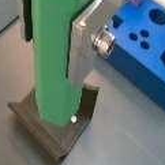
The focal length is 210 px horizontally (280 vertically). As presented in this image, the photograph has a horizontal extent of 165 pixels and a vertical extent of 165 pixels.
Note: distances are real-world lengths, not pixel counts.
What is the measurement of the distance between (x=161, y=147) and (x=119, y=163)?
84 millimetres

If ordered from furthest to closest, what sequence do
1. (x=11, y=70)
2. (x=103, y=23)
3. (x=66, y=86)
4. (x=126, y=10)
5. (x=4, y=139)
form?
(x=126, y=10)
(x=11, y=70)
(x=4, y=139)
(x=66, y=86)
(x=103, y=23)

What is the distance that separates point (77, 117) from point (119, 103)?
0.309ft

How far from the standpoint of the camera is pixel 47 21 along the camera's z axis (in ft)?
0.396

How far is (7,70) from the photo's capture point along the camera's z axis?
17.58 inches

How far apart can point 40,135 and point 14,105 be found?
0.067 meters

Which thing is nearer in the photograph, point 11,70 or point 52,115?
point 52,115

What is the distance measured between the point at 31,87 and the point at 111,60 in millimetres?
178

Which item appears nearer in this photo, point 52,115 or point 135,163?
point 52,115

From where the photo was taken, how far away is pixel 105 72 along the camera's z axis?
47.9 cm

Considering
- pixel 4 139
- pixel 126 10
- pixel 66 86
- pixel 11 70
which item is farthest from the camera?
pixel 126 10

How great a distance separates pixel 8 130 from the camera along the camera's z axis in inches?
15.05

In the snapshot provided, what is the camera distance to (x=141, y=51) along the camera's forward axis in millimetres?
450

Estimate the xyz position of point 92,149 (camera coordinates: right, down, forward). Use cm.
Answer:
(1.6, 9.1, 38.9)

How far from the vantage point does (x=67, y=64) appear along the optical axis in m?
0.135

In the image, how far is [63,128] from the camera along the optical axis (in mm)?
393

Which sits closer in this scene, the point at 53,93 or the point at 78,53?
the point at 78,53

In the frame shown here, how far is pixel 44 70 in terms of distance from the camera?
0.142 metres

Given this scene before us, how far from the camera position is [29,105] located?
1.330 ft

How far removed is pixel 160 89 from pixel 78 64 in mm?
344

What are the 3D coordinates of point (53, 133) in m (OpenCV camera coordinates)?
(-0.053, 0.070, 0.386)

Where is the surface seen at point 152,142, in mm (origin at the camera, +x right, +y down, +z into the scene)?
(125, 83, 414)

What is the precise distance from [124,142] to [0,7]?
14.31 inches
